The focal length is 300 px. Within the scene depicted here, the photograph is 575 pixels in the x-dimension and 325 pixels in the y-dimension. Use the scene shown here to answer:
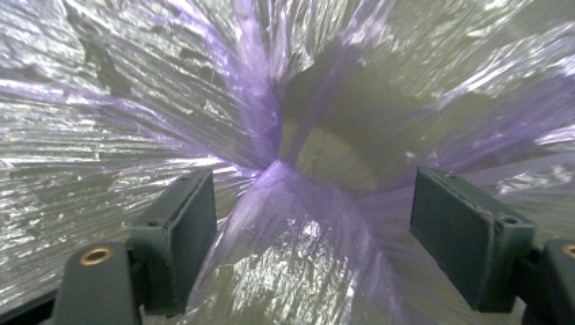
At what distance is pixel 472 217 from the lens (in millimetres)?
71

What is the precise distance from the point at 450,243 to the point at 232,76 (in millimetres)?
87

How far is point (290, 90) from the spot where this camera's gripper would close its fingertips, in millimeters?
42

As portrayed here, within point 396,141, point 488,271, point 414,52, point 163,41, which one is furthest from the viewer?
point 396,141

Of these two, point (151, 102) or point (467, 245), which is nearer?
point (467, 245)

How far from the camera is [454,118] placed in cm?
11.8

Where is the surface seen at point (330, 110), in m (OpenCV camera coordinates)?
(0.021, -0.025, 0.142)

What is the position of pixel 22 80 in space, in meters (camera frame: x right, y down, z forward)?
(-0.073, -0.023, 0.080)

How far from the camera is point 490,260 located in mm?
66

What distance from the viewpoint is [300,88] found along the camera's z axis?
130 millimetres

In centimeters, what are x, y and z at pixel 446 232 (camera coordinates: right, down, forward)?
(4.4, 1.9, 8.1)

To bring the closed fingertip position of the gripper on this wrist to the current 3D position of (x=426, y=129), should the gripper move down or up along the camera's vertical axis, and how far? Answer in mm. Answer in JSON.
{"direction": "up", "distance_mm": 21}

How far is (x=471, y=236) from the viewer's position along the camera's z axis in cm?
7.2

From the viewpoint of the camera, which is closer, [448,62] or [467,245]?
[467,245]

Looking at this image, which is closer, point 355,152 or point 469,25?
point 469,25

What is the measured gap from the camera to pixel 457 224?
0.251ft

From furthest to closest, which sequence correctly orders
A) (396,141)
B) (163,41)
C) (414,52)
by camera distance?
(396,141), (414,52), (163,41)

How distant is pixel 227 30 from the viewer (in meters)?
0.10

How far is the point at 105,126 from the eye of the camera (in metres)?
0.09

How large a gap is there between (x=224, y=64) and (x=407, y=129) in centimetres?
8.3

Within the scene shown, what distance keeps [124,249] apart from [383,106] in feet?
0.37

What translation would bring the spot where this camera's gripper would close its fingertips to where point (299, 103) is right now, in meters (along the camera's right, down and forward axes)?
(-0.003, -0.034, 0.023)

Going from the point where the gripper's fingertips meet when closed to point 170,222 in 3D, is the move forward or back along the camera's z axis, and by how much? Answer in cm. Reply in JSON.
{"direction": "back", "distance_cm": 4.6}

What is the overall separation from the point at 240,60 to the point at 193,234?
64 millimetres

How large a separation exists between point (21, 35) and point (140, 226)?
62 mm

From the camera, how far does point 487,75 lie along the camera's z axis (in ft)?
0.35
